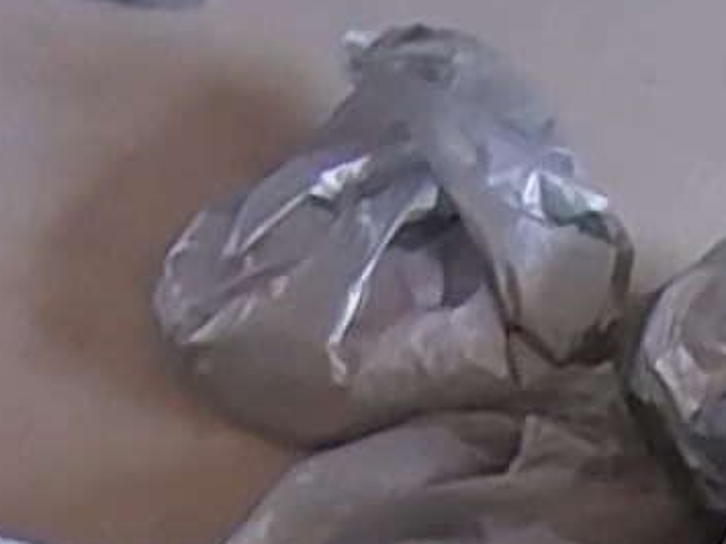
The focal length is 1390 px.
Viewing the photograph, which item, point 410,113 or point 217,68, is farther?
point 217,68

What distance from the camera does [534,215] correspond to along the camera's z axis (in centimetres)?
141.4

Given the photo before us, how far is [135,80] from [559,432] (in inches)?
28.14

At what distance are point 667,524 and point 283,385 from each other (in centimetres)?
36.2

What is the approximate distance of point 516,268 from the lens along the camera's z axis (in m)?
1.389

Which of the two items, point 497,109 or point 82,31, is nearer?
point 497,109

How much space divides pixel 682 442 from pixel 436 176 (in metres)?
0.366

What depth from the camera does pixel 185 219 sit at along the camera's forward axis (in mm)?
1492

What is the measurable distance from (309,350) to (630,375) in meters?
0.295

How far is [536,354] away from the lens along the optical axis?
1.330 metres

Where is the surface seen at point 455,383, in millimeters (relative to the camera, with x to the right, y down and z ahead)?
(85, 103, 1286)

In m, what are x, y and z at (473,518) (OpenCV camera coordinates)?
(0.084, 0.187, 1.055)

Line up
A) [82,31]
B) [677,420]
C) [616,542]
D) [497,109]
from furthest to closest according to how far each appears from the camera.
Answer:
[82,31], [497,109], [677,420], [616,542]

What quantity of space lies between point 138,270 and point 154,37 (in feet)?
1.071

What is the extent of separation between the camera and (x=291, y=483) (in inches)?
41.21

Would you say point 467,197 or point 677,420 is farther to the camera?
point 467,197

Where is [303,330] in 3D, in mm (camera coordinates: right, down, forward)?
(-54, 53, 1263)

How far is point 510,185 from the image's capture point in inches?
56.44

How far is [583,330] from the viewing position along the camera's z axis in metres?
1.347

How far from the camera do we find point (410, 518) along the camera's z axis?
1.048m

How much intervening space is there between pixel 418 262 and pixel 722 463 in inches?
14.30

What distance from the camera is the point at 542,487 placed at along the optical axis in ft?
3.700

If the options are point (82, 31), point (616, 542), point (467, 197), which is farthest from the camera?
point (82, 31)
